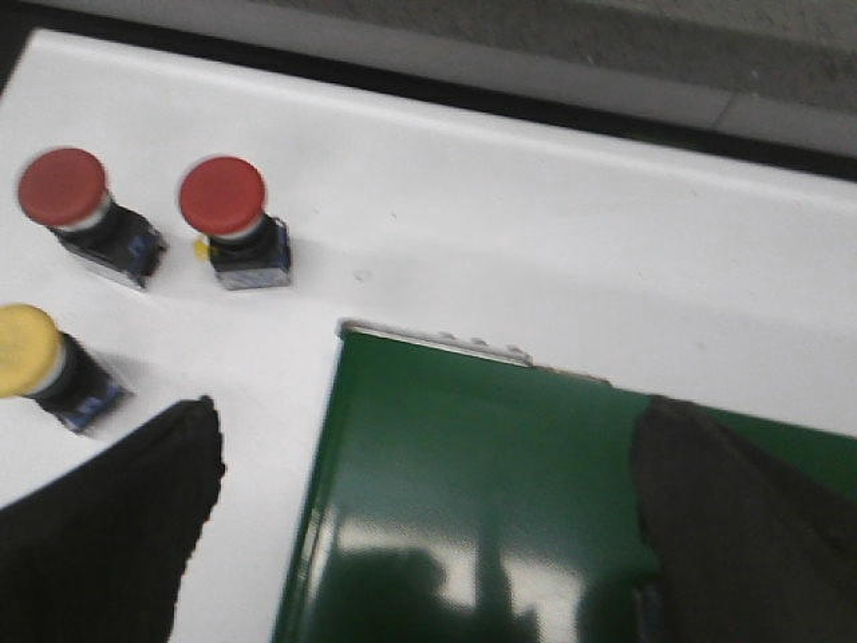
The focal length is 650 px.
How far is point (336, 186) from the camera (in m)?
0.373
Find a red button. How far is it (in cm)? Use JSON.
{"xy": [221, 194], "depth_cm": 28.9}
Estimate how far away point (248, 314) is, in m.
0.343
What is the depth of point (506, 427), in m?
0.256
